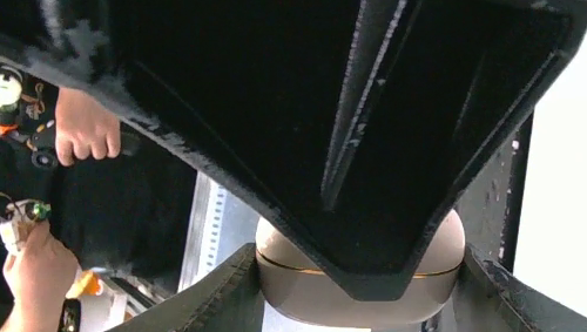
Input: camera to the spot at pixel x=324, y=24 distance pls
In centimetres, please. Format: JSON
Output: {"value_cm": 7}
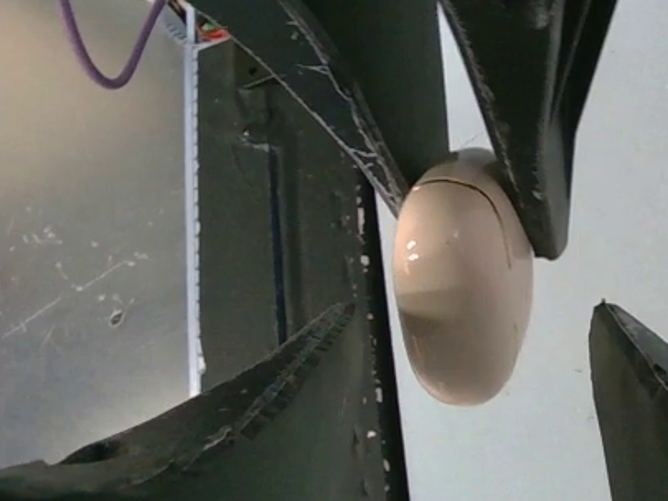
Input: camera to the spot at pixel x=345, y=129 distance pls
In centimetres, please. Format: JSON
Output: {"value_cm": 14}
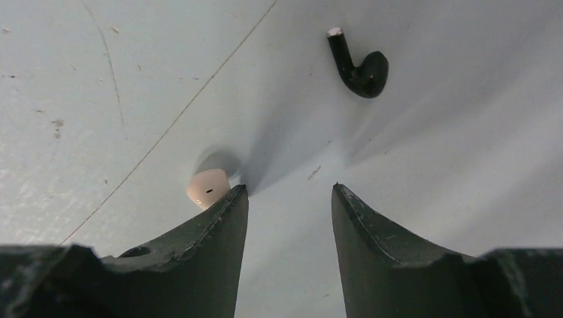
Input: camera to the spot at pixel x=425, y=18 distance pls
In centimetres, please. Format: JSON
Output: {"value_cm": 13}
